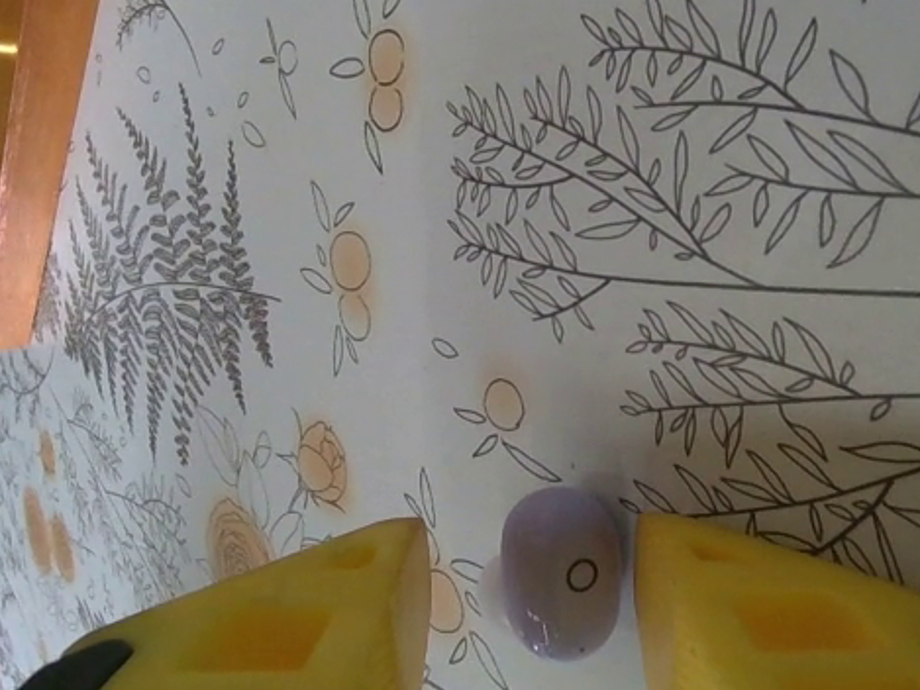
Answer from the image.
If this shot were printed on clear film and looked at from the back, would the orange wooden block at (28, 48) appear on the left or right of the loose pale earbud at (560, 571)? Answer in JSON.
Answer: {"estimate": "right"}
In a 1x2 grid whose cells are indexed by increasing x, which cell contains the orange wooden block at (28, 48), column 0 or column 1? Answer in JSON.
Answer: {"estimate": "column 0"}
